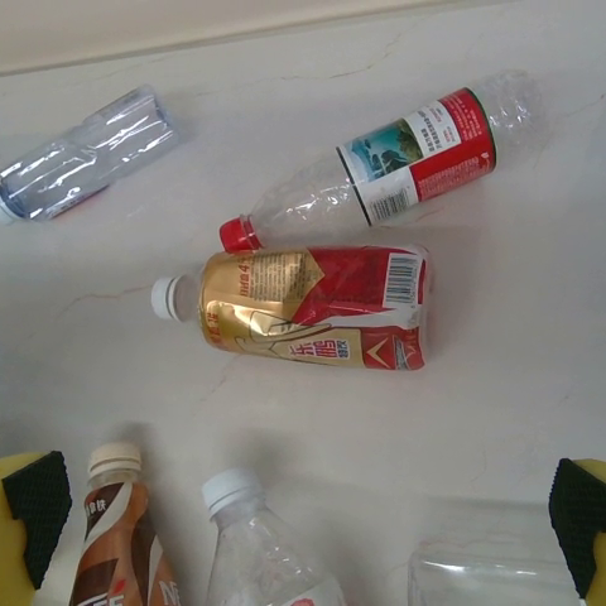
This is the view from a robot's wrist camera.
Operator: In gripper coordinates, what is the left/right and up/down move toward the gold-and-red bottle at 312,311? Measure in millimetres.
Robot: You'd move 2 millimetres right and 59 millimetres down.
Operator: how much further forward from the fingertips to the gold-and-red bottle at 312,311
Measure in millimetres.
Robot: Roughly 182 millimetres ahead of the tips.
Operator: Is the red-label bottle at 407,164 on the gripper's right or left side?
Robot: Right.
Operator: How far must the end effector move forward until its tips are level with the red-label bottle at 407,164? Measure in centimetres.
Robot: 24.8 centimetres along the approach axis.
